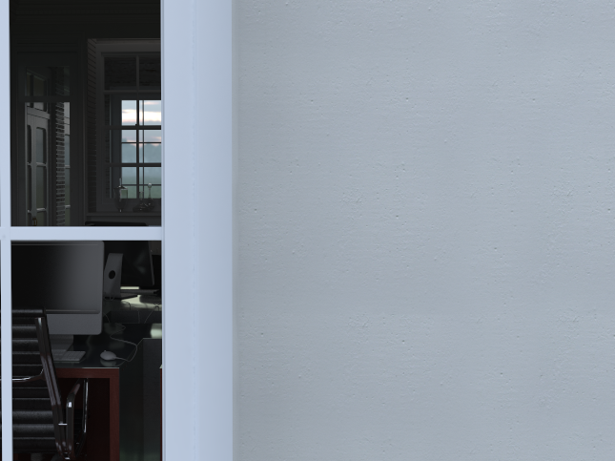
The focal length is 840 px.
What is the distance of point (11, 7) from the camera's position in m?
6.64

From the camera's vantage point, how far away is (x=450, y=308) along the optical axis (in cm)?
154

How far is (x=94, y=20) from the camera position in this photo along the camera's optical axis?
6.80 m

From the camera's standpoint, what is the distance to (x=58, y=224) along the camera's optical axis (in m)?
8.46

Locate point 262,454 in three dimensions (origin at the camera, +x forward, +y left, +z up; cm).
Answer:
(155, 8, -41)

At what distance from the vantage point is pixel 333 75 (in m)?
1.51

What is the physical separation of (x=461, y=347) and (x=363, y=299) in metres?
0.19

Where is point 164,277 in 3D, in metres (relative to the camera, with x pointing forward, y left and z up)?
(1.40, 0.24, -0.08)

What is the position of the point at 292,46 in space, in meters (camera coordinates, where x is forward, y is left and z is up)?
(1.50, 0.03, 0.33)

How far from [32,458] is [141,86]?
12.2ft

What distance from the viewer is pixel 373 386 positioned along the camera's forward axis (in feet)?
5.07

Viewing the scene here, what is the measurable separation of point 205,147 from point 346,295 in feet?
1.25

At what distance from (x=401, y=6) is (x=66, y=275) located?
2608mm

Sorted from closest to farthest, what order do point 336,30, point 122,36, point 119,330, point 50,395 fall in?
point 336,30, point 50,395, point 119,330, point 122,36

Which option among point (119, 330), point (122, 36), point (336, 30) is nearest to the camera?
point (336, 30)

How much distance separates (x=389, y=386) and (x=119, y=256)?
4.03m

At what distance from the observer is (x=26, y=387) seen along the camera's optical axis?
3.18 m

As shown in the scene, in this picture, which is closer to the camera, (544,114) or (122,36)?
(544,114)

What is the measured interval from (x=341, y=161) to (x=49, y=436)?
220 centimetres

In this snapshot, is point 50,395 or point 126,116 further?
point 126,116

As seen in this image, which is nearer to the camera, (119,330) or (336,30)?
(336,30)

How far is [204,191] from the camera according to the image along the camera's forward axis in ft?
4.52

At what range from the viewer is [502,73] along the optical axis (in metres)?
1.52
